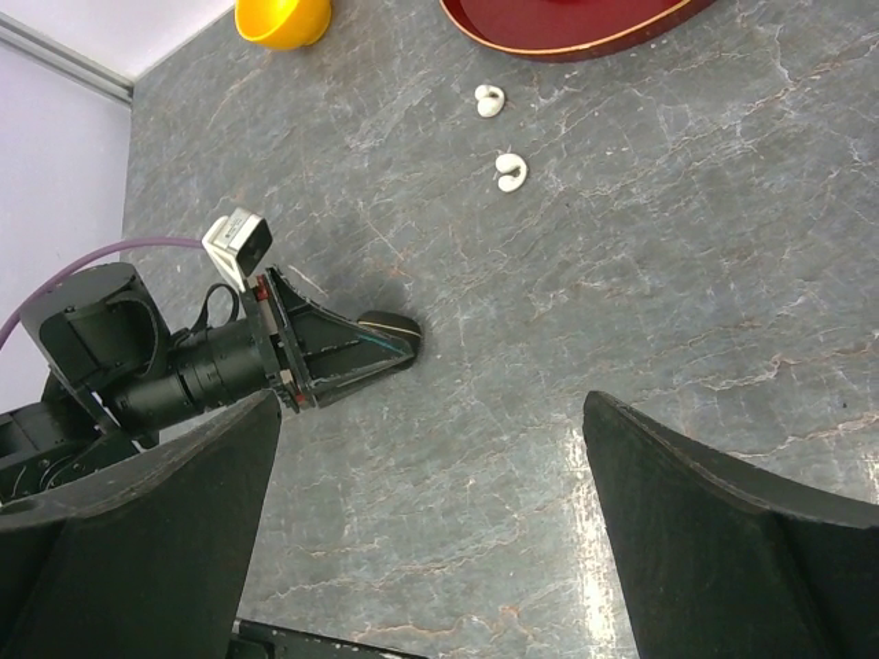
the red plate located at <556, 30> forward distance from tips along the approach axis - 34.6 centimeters.
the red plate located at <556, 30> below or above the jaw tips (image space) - Above.
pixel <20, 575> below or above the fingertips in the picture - Below.
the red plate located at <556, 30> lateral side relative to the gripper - Right.
